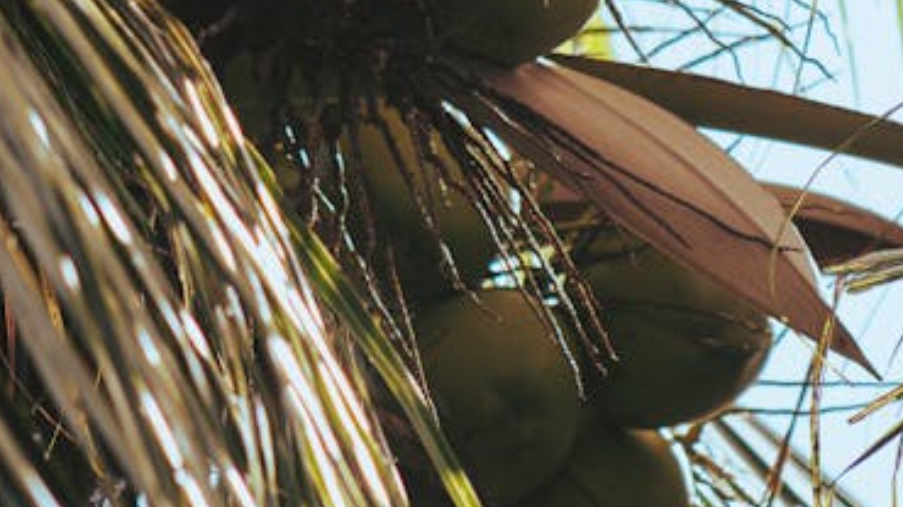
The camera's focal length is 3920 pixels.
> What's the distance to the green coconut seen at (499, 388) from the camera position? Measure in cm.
361 cm
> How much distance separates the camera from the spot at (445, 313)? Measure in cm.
366 cm
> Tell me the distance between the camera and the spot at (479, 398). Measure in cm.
360 cm
